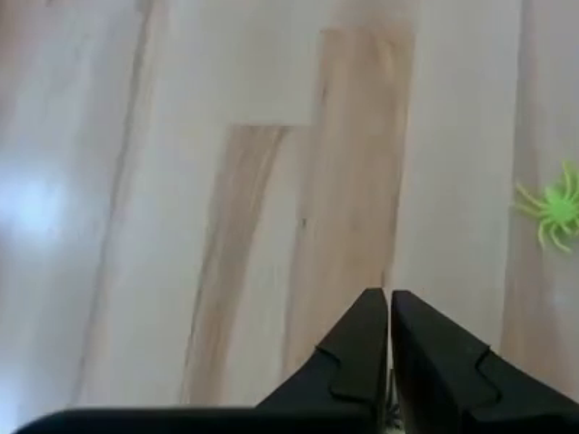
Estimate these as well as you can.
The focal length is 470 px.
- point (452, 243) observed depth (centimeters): 17.8
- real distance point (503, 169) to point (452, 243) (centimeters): 3.5
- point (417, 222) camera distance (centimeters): 18.4
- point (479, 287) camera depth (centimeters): 17.1
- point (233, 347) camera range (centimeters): 20.3
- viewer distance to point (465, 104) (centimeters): 18.7
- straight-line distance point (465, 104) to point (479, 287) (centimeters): 7.5
